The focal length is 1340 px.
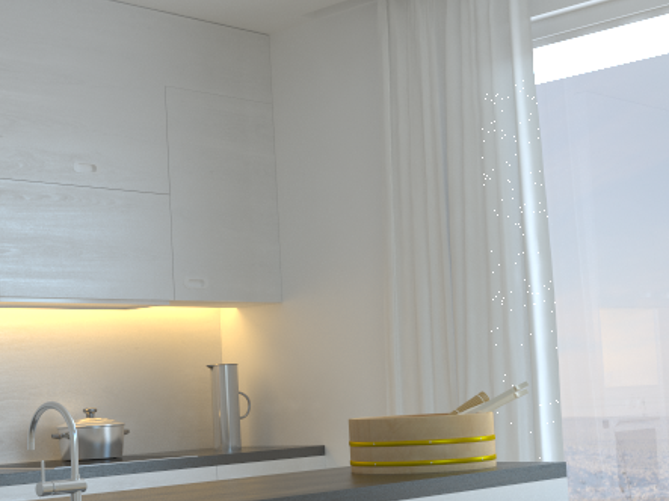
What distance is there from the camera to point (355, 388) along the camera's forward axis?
17.5ft

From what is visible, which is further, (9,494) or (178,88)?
(178,88)

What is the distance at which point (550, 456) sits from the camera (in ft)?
15.2

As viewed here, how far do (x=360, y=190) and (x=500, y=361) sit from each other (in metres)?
1.00

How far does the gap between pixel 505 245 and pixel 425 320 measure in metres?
0.45

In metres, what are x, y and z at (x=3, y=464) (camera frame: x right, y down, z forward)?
(-1.25, 0.81, 4.97)

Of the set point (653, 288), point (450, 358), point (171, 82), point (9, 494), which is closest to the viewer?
point (9, 494)

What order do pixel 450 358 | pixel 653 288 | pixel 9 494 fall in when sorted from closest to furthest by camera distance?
pixel 9 494 → pixel 653 288 → pixel 450 358

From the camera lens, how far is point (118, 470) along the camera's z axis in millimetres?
4634

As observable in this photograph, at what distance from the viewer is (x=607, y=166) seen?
4712 millimetres

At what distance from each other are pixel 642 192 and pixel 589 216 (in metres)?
0.22

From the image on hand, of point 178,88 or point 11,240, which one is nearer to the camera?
point 11,240

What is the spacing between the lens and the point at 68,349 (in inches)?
207

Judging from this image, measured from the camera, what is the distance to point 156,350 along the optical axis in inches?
220

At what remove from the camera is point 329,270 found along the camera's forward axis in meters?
5.44

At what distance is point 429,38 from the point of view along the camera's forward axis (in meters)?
5.07

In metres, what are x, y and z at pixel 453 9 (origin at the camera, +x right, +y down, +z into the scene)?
(0.44, -0.89, 5.01)

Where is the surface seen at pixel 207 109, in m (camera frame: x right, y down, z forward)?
(-0.52, -0.57, 5.43)

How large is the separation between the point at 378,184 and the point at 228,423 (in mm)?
1173

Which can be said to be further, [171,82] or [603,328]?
[171,82]

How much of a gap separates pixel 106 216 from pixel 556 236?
166 centimetres

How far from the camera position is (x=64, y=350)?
5.24m

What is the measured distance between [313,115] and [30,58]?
4.14 feet
